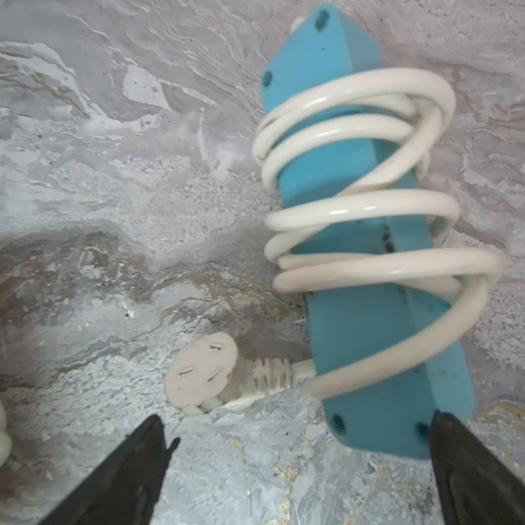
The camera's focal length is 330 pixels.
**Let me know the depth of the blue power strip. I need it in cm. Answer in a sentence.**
From where the picture was taken, the blue power strip is about 12.5 cm away.

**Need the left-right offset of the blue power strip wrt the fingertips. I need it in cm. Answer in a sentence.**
I need to move sideways to line up with the blue power strip, and the move is 0.7 cm right.

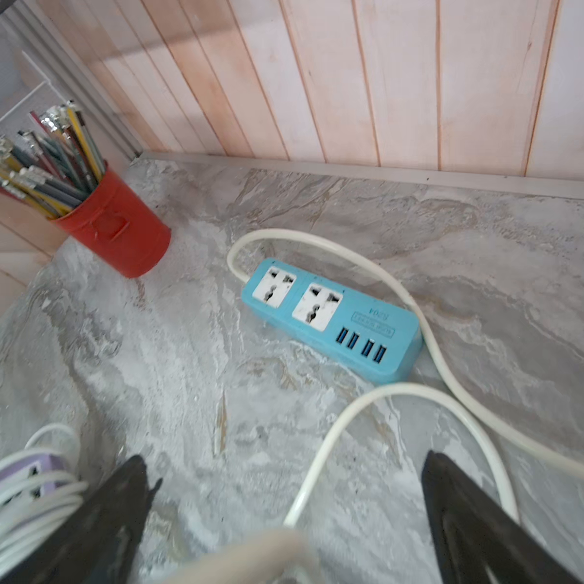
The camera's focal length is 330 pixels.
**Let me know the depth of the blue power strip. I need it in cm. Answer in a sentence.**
From where the picture was taken, the blue power strip is about 25.4 cm away.

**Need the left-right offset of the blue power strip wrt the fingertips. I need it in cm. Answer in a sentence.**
I need to move sideways to line up with the blue power strip, and the move is 4.4 cm right.

